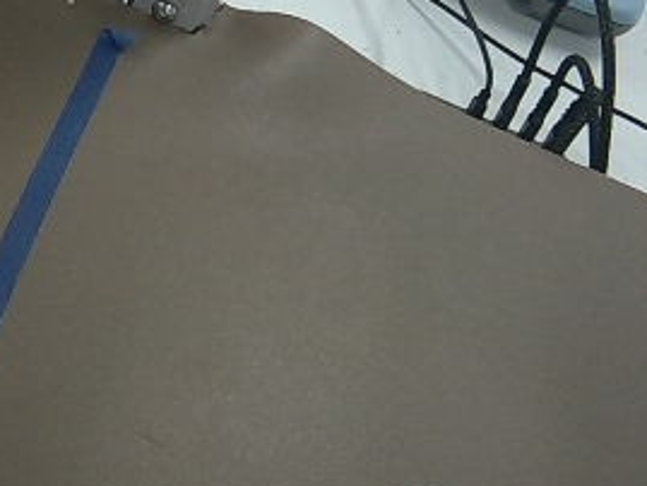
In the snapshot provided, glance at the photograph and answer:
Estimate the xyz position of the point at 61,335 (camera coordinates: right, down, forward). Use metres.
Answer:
(-0.082, 0.029, 0.344)

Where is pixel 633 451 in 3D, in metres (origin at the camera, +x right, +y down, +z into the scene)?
(0.110, 0.074, 0.419)

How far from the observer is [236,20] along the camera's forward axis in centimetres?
44.8

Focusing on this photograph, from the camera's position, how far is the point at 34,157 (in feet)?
1.233

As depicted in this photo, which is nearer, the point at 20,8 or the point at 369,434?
the point at 369,434

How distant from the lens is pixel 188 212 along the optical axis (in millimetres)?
391

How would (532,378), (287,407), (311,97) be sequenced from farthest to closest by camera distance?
1. (311,97)
2. (532,378)
3. (287,407)

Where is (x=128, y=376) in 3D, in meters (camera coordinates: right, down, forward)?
(-0.061, 0.042, 0.346)

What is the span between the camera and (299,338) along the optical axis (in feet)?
1.254

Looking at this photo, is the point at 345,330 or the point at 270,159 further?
the point at 270,159

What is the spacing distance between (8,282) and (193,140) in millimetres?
97

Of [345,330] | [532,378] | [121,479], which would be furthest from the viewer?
[532,378]

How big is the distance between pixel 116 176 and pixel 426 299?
0.400 feet

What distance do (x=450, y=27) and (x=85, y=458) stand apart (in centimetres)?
44.2

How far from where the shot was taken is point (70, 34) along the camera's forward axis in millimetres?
411

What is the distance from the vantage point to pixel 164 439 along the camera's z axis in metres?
0.341

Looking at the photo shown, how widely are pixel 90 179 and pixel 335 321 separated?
0.323 ft

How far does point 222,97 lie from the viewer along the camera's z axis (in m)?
0.427

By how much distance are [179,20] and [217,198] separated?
79 mm

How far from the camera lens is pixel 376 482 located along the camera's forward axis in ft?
1.198

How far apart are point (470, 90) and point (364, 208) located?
260 mm

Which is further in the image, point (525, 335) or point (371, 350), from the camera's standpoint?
point (525, 335)

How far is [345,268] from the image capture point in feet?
1.340
